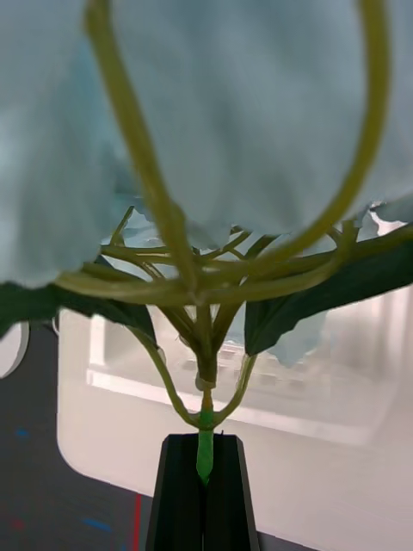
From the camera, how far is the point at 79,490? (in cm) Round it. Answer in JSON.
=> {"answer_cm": 142}
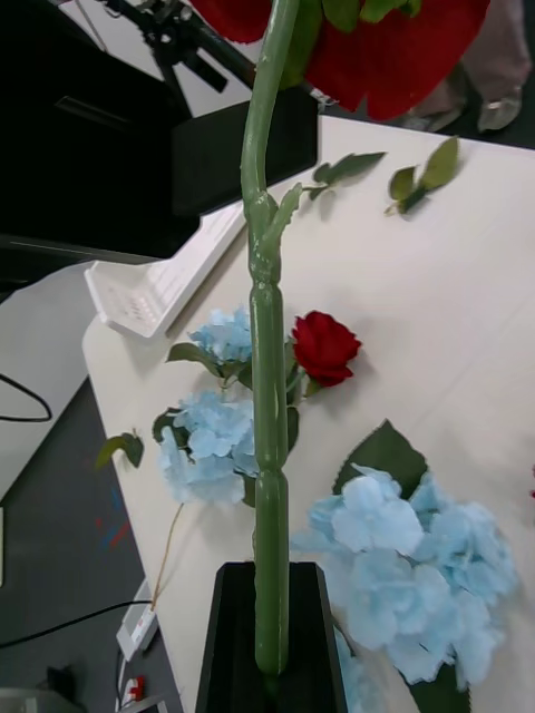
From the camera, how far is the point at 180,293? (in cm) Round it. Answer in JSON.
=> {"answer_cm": 80}
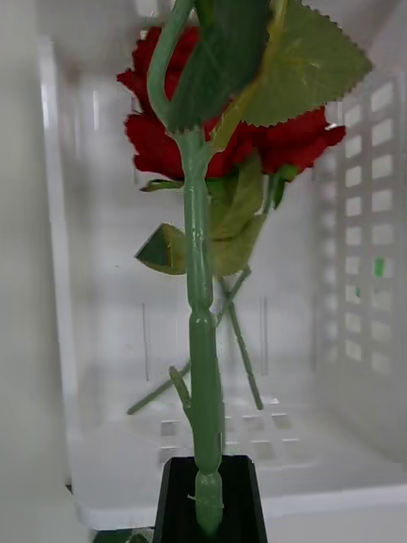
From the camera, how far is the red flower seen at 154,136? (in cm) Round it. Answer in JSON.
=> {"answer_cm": 24}
